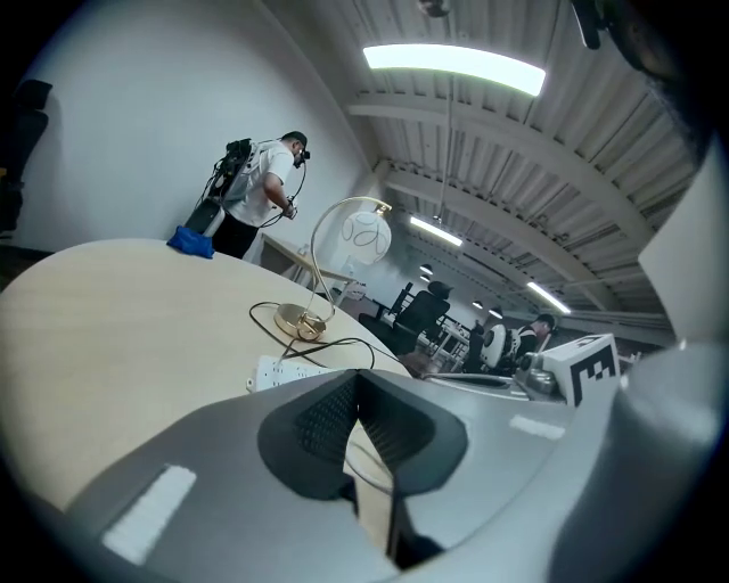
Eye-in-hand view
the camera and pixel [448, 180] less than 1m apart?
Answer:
no
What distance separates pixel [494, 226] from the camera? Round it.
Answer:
2.2m
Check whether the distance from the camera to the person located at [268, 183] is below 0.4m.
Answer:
no
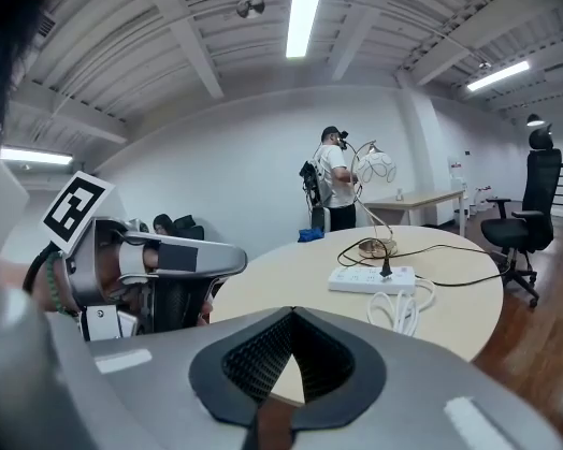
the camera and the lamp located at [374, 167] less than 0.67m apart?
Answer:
yes
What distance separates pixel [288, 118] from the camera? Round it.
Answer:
2.0m
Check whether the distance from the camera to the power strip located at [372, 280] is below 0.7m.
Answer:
yes
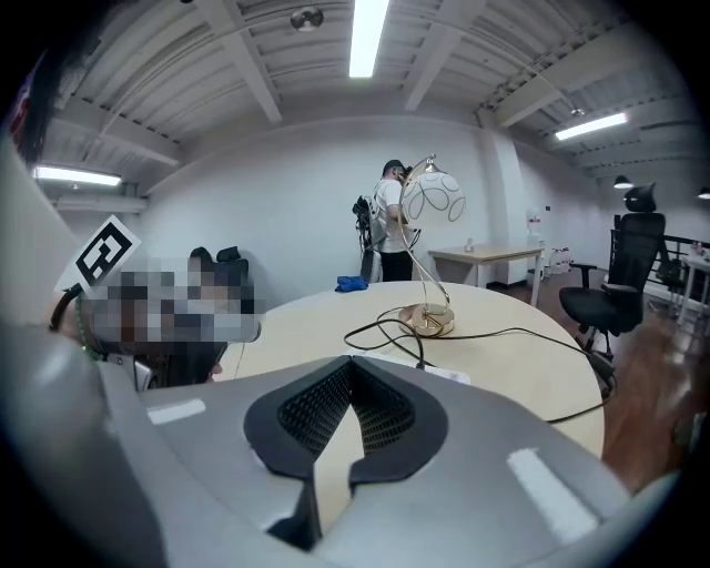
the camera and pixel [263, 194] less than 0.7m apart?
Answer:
no
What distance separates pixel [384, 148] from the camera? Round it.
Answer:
1.7m
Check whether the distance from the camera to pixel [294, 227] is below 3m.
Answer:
yes
